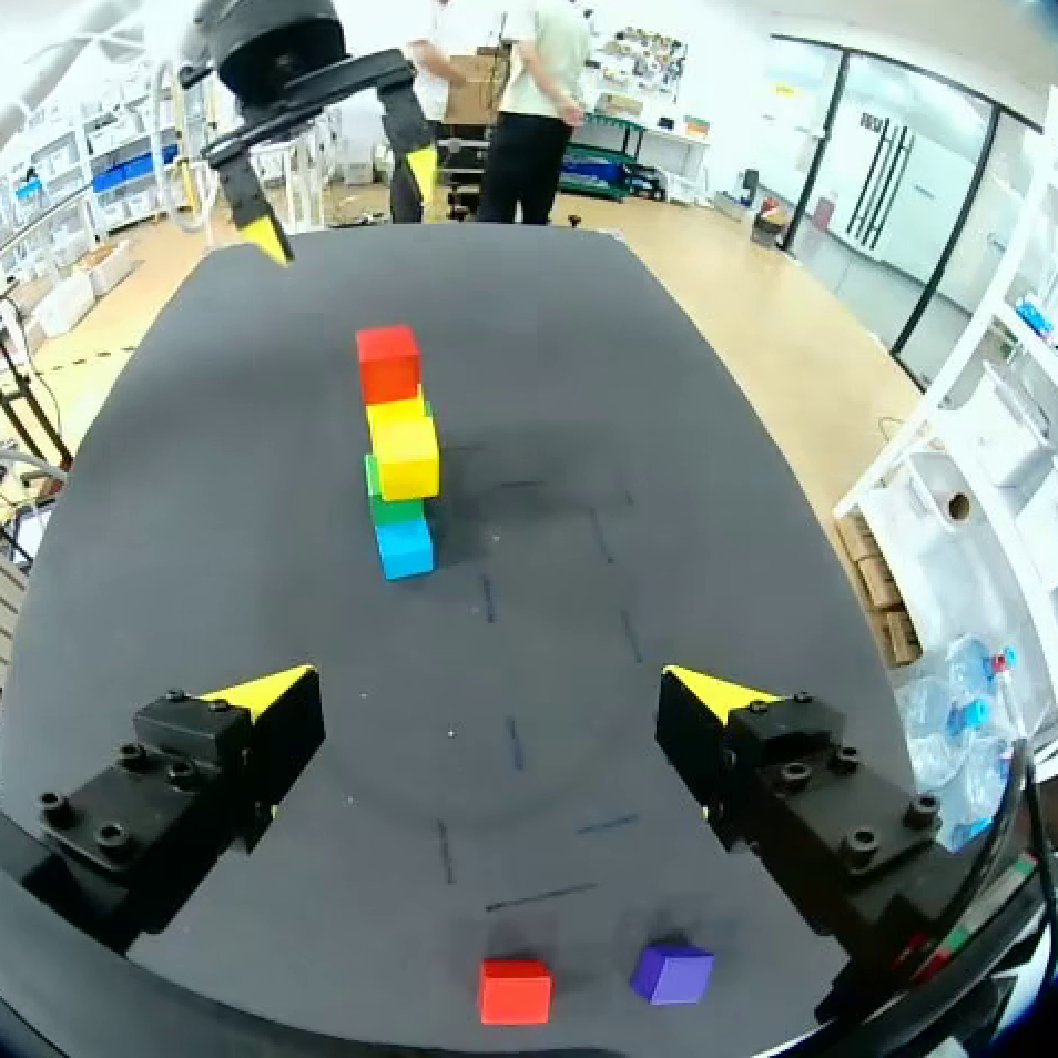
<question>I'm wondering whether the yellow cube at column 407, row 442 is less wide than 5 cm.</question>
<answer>Yes.</answer>
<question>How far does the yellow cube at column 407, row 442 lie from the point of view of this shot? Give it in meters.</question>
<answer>0.230 m.</answer>
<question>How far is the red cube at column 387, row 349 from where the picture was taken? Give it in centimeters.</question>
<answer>22.9 cm.</answer>
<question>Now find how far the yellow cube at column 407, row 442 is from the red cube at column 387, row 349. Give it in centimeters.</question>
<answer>5.1 cm.</answer>
